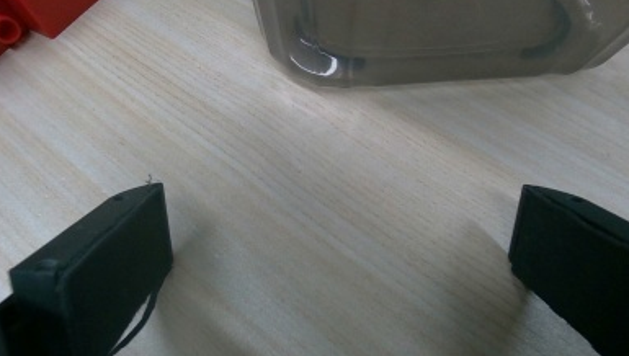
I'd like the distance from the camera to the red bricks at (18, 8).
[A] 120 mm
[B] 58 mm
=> A
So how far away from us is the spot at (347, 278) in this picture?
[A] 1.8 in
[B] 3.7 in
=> B
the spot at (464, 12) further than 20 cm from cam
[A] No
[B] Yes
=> A
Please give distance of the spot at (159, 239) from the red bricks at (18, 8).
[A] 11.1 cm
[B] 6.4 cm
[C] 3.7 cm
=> A
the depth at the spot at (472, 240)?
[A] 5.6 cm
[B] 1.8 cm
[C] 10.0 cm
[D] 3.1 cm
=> C
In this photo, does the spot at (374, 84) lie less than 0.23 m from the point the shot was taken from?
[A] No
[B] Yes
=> B
